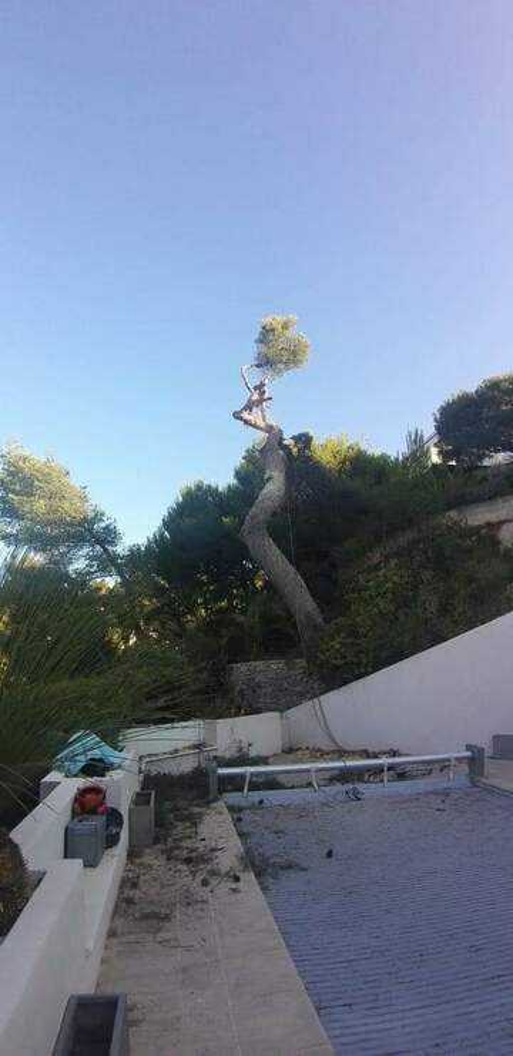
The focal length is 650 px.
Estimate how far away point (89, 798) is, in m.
3.293
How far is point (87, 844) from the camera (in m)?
3.006
